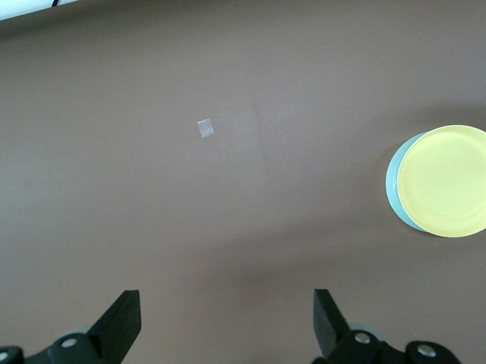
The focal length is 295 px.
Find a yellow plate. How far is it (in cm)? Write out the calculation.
Position in the image: (446, 181)
Edges: (441, 127), (441, 235)
Apparent size = 235 - 127 = 108 px
True size ≈ 18.4 cm
Distance from the camera = focal length · true size / apparent size = 295 · 18.4 / 108 = 50.3 cm
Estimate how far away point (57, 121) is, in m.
0.547
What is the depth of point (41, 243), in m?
0.563
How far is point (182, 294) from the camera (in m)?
0.553
